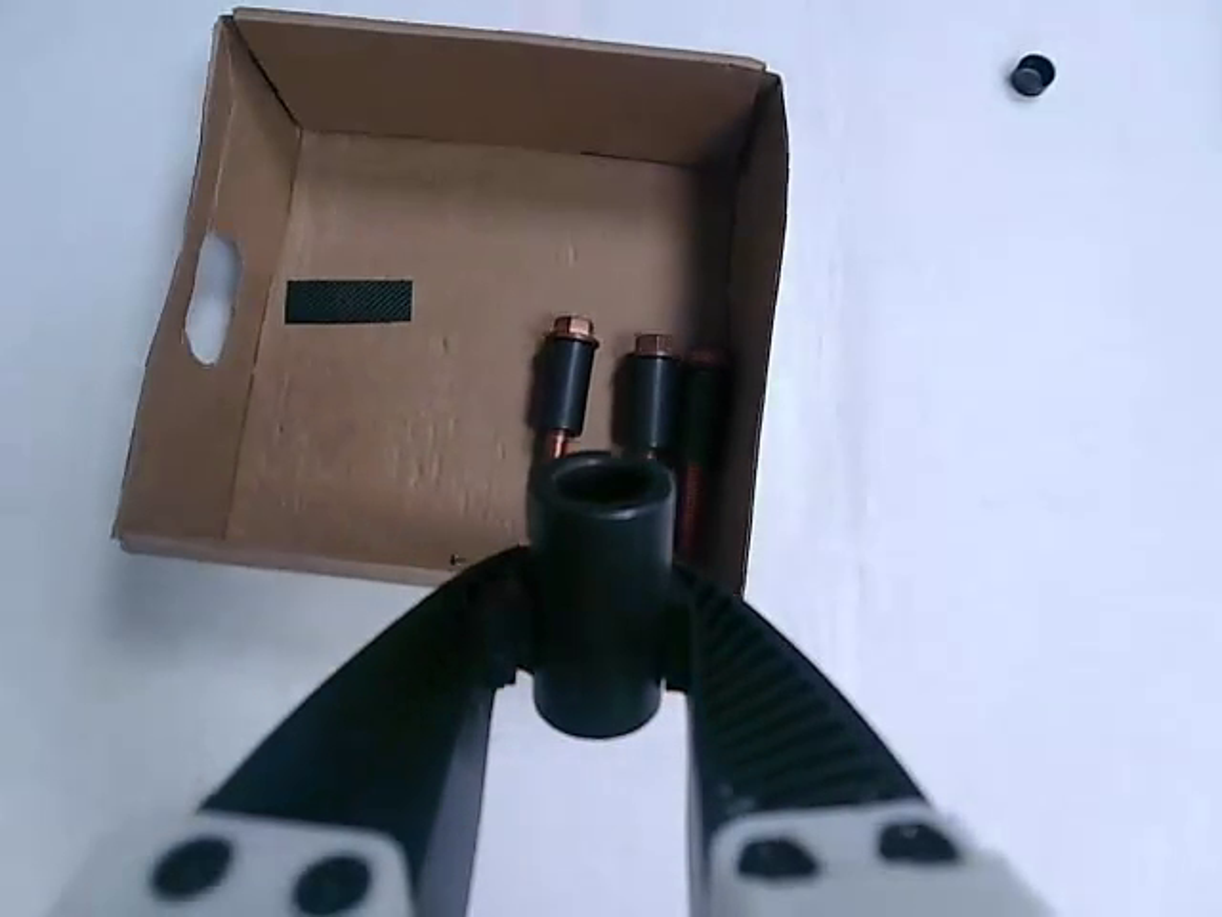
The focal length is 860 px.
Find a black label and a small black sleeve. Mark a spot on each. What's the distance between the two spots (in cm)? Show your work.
Black label: at (348, 304), depth ≈ 32.8 cm
Small black sleeve: at (1032, 79), depth ≈ 34.0 cm
Difference across the image ≈ 28.0 cm
Depth difference = 34.0 − 32.8 = 1.2 cm
Total distance = √(difference across the image² + depth difference²) = √(28.0² + 1.2²) = 28.0 cm
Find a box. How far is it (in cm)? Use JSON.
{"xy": [499, 39], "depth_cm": 27.8}
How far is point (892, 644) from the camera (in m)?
0.310
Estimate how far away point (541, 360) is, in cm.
32.5
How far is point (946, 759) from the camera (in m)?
0.304
